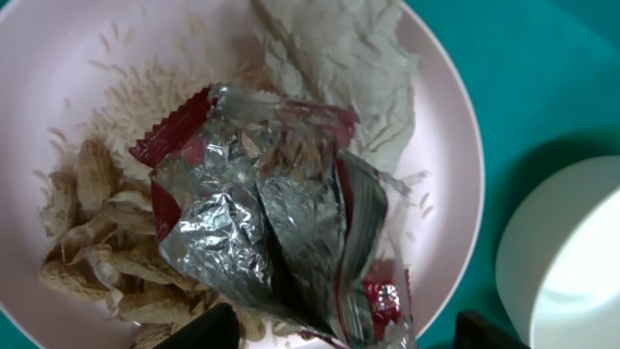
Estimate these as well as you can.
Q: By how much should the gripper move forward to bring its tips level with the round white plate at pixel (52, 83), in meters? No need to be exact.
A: 0.05
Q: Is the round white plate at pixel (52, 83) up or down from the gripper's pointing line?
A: up
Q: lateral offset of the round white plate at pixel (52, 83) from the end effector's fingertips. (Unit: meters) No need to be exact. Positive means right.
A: -0.10
